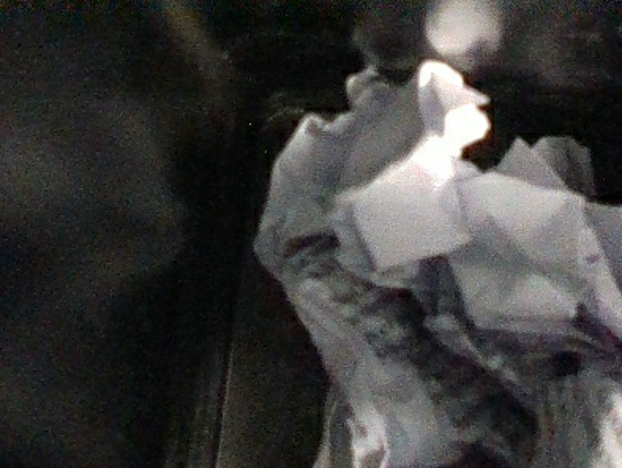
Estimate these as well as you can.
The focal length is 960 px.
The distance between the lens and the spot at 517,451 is 0.136 m.
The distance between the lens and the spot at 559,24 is 0.093 m.
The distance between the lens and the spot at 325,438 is 0.169 m.
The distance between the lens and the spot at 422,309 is 0.136 m.
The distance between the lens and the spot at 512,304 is 0.120 m.
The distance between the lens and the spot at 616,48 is 0.101 m.
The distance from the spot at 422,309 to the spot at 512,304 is 0.019 m.
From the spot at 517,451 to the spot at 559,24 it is 0.067 m.
